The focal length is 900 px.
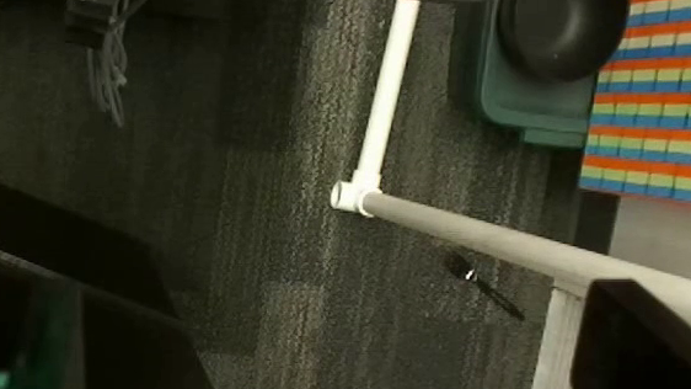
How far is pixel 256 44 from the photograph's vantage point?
1.671 m

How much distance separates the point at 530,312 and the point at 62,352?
1764 mm

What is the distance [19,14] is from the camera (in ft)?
4.803

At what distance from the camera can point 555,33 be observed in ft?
6.061

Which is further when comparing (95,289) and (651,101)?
(651,101)

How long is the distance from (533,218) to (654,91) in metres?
0.334

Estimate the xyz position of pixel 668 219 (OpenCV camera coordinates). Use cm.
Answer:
(58.5, 5.3, 180.3)

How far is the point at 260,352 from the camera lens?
171.8 centimetres

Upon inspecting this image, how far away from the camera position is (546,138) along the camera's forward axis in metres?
1.885

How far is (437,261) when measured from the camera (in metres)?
1.798

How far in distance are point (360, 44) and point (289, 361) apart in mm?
609

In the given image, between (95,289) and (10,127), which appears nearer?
(95,289)

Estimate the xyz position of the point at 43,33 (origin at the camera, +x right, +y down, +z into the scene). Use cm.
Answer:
(-50.3, -27.1, 147.9)

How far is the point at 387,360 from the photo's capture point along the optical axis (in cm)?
178.8

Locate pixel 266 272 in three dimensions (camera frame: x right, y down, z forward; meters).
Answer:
(-0.150, 0.148, 1.708)

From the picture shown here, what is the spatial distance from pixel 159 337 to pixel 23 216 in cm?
43.4

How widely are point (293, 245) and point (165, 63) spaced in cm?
41.4

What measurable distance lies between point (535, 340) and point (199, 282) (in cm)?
67.6

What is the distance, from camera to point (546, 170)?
1.928m

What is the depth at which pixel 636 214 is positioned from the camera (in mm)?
1892

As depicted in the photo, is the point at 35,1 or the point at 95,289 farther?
the point at 35,1
